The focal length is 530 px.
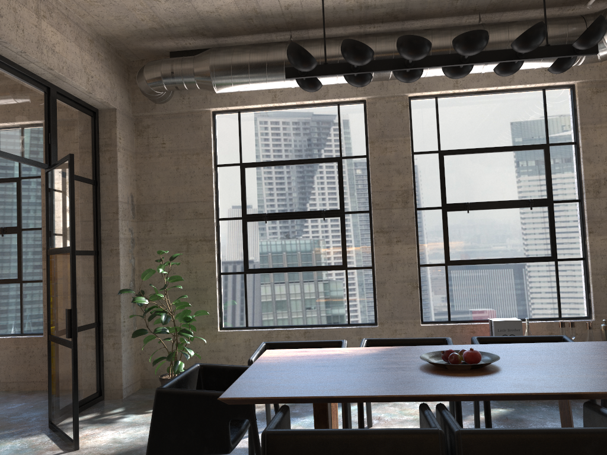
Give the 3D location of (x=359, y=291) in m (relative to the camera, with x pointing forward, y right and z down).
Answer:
(5.85, 0.62, 0.72)

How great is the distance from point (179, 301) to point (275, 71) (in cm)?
262

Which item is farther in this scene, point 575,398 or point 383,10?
point 383,10

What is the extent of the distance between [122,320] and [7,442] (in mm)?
1593

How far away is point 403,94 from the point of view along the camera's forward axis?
19.0 ft

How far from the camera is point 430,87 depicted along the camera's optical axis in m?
5.75

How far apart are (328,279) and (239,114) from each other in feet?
7.08

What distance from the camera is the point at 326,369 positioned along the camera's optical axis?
3004mm

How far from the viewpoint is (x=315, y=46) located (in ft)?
17.2

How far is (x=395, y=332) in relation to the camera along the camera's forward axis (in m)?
5.71

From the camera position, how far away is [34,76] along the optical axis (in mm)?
4615

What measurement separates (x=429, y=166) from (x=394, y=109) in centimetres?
74

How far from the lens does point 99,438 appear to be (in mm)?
4296

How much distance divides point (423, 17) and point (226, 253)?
3.29 m

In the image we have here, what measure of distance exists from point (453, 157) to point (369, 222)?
1167 mm

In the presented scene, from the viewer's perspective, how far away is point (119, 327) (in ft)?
18.4

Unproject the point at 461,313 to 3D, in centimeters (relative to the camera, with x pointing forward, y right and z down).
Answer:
(571, 172, 94)

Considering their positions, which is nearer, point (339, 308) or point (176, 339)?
point (176, 339)

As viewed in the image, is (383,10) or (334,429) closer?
(334,429)

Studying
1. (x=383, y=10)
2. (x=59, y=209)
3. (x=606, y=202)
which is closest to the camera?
(x=59, y=209)

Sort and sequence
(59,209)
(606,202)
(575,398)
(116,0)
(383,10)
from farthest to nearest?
1. (606,202)
2. (383,10)
3. (116,0)
4. (59,209)
5. (575,398)

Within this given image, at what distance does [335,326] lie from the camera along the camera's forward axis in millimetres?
5824

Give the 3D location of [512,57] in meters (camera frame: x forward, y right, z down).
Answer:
(3.06, 1.22, -0.99)
